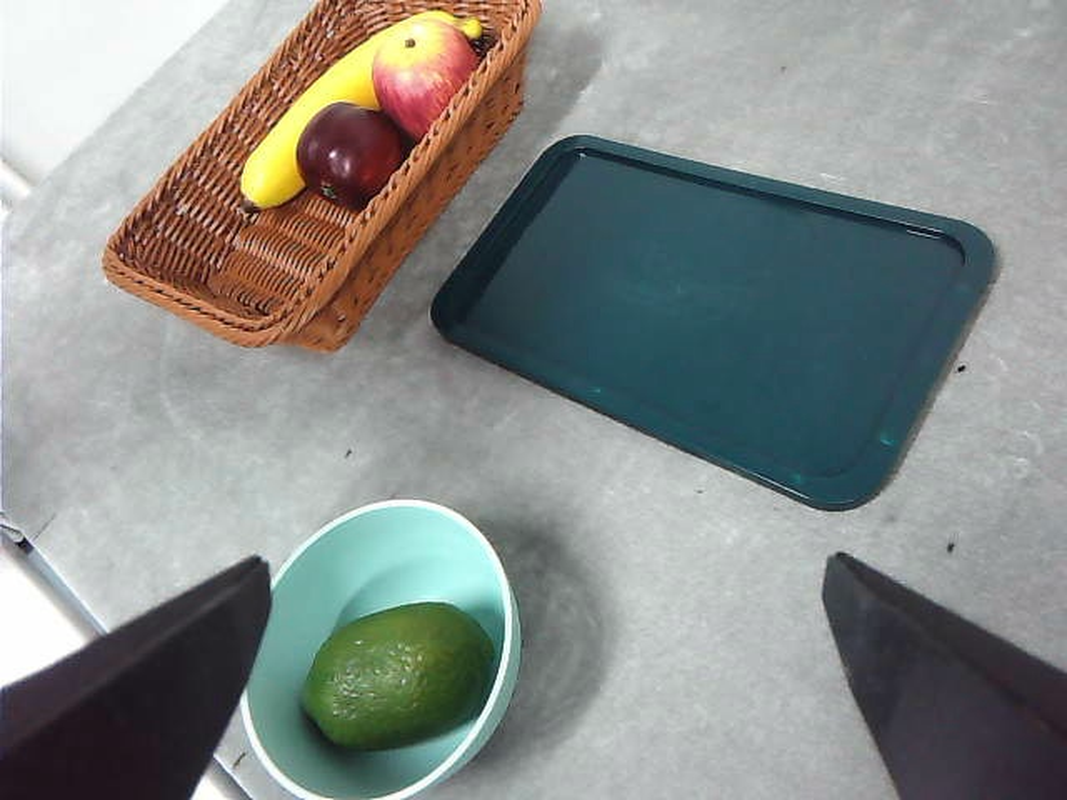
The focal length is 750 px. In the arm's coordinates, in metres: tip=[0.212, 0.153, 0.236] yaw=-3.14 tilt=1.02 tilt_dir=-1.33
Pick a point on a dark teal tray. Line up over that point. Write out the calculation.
Dark teal tray: pixel (764, 324)
Going straight down, the gripper lands at: (739, 773)
Gap right in the image: about 0.040 m
Gap up in the image: about 0.200 m
Image right, in the arm's axes = (cos(yaw), sin(yaw)) = (cos(-3.14), sin(-3.14)) = (-1.000, -0.002)
Image up, in the arm's axes = (-sin(yaw), cos(yaw)) = (0.002, -1.000)
Move = gap right * image right + gap up * image up = 0.040 * (-1.000, -0.002) + 0.200 * (0.002, -1.000) = (-0.040, -0.200) m
Goal = tip + move = (0.212, 0.153) + (-0.040, -0.200) = (0.172, -0.047) m
Length of the move = sqrt((-0.040)^2 + (-0.200)^2) = 0.204 m
Lined up before moving (within 0.02 m)? 0.204 >= 0.02, so no
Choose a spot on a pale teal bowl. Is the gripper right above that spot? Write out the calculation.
Pale teal bowl: pixel (390, 554)
Going straight down, the gripper lands at: (739, 773)
Gap right in the image: about -0.146 m
Gap up in the image: about 0.094 m
Image right, in the arm's axes = (cos(yaw), sin(yaw)) = (cos(-3.14), sin(-3.14)) = (-1.000, -0.002)
Image up, in the arm's axes = (-sin(yaw), cos(yaw)) = (0.002, -1.000)
Move = gap right * image right + gap up * image up = -0.146 * (-1.000, -0.002) + 0.094 * (0.002, -1.000) = (0.146, -0.094) m
Goal = tip + move = (0.212, 0.153) + (0.146, -0.094) = (0.358, 0.059) m
Length of the move = sqrt(0.146^2 + (-0.094)^2) = 0.174 m
Lined up (within 0.02 m)? 0.174 >= 0.02, so no
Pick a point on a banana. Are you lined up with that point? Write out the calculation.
Banana: pixel (272, 182)
Going straight down, the gripper lands at: (739, 773)
Gap right in the image: about -0.246 m
Gap up in the image: about 0.350 m
Image right, in the arm's axes = (cos(yaw), sin(yaw)) = (cos(-3.14), sin(-3.14)) = (-1.000, -0.002)
Image up, in the arm's axes = (-sin(yaw), cos(yaw)) = (0.002, -1.000)
Move = gap right * image right + gap up * image up = -0.246 * (-1.000, -0.002) + 0.350 * (0.002, -1.000) = (0.247, -0.350) m
Goal = tip + move = (0.212, 0.153) + (0.247, -0.350) = (0.459, -0.197) m
Length of the move = sqrt(0.247^2 + (-0.350)^2) = 0.428 m
Lined up (within 0.02 m)? 0.428 >= 0.02, so no
